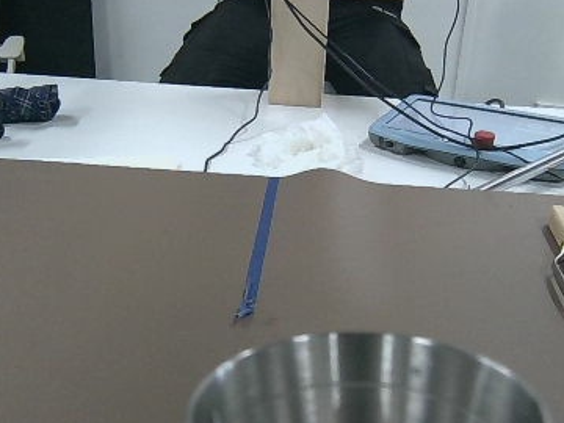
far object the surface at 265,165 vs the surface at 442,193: the surface at 265,165
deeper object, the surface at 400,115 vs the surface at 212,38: the surface at 212,38
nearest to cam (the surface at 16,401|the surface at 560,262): the surface at 16,401
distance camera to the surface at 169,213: 603 mm
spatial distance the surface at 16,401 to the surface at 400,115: 862 mm
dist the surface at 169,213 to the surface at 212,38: 1002 mm
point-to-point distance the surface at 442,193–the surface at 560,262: 154 mm
